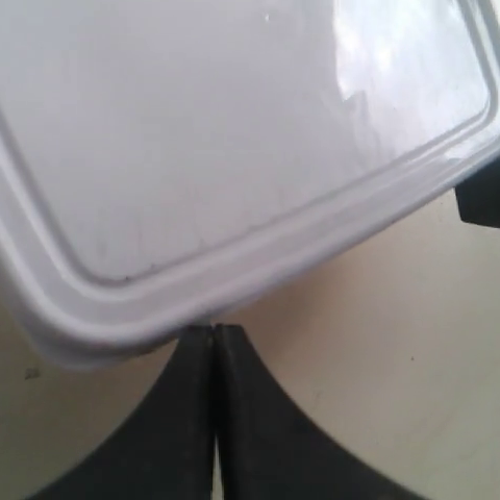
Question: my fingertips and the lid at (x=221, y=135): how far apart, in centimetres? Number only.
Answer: 6.5

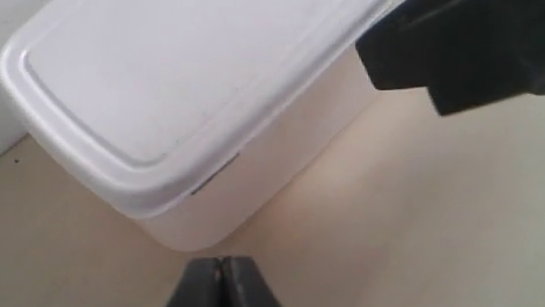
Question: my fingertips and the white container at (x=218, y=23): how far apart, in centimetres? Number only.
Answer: 13.6

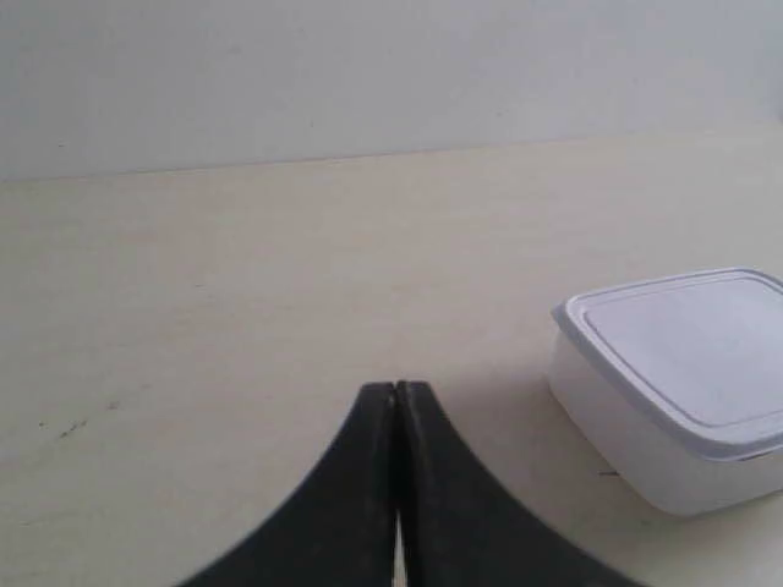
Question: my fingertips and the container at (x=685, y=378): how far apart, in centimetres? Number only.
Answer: 26.6

